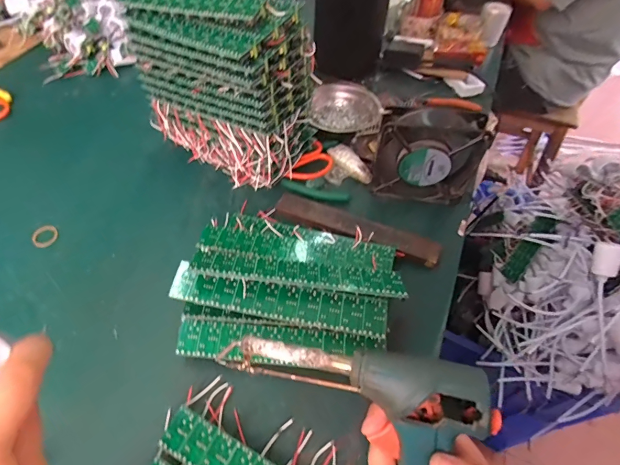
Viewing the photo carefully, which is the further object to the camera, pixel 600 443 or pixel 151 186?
pixel 600 443

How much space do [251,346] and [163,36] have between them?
0.354m

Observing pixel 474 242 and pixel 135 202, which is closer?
pixel 135 202

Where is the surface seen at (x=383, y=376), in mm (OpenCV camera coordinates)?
(48, 95, 255)

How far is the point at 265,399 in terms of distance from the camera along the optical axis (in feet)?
1.174

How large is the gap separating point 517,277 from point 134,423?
647 millimetres

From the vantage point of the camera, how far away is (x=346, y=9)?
2.128ft

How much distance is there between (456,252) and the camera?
491mm

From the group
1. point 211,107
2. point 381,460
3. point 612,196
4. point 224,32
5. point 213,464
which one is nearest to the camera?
point 381,460

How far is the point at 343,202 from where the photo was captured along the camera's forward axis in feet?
1.725

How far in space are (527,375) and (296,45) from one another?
658mm

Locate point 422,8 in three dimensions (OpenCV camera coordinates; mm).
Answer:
(229, -461, 798)

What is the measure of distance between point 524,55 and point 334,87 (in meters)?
0.717

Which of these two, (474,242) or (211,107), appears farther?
(474,242)

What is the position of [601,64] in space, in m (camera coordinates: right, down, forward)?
(0.734, -0.426, 1.021)

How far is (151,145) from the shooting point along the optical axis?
57.1cm

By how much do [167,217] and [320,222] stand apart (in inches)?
7.86

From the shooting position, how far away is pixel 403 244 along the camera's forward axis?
46.2cm

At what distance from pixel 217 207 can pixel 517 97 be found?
1.022 metres

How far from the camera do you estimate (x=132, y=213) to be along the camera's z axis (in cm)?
48.7

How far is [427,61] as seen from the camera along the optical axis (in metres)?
0.736

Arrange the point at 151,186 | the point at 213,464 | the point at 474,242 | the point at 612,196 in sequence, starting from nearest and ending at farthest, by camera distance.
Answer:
the point at 213,464, the point at 151,186, the point at 612,196, the point at 474,242

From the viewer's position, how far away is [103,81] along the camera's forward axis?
684 mm
